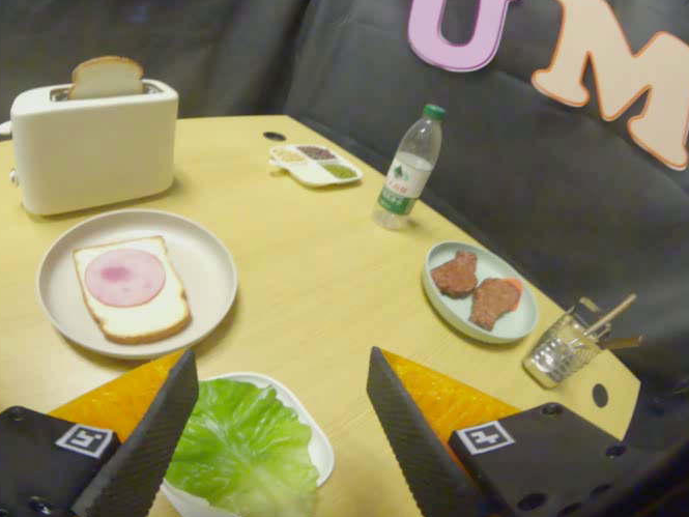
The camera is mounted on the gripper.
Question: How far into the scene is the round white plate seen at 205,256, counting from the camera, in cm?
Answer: Approximately 35.1 cm

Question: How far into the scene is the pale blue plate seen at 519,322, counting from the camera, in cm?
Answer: Approximately 42.8 cm

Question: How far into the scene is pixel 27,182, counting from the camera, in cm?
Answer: Approximately 25.8 cm

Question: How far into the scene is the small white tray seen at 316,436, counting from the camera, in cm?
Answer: Approximately 24.1 cm

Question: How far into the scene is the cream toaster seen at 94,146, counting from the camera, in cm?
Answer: Approximately 29.2 cm

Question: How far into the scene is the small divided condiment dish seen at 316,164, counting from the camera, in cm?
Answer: Approximately 61.5 cm

